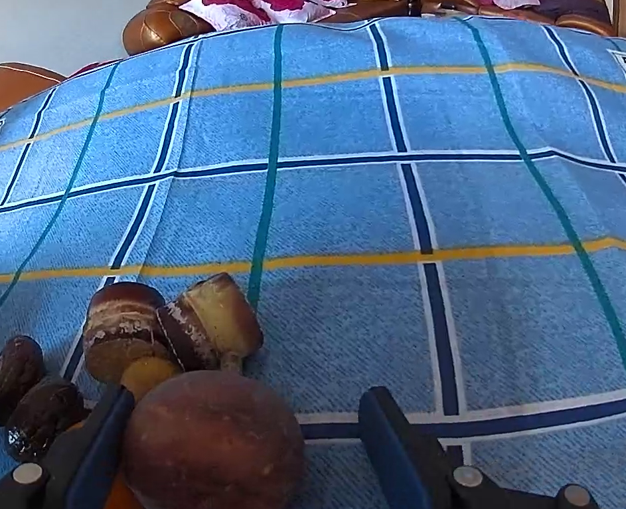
Tell me how much more distant pixel column 421, row 52 is than pixel column 32, row 292. [mm]
77 millimetres
What depth would a depth sensor at the camera report for pixel column 279, row 309? [mm]
166 millimetres
Give the 3D distance separating pixel column 174, row 423 and pixel column 421, row 52. [mm]
287 millimetres
Who's farther from the camera here, pixel column 165, row 272 or pixel column 478, row 316?
Pixel column 165, row 272
What's the distance to pixel column 373, row 476 from the camera position? [mm]
111 millimetres
Straight-line distance, pixel column 165, row 272 to pixel column 373, row 476? [mm]
136 millimetres
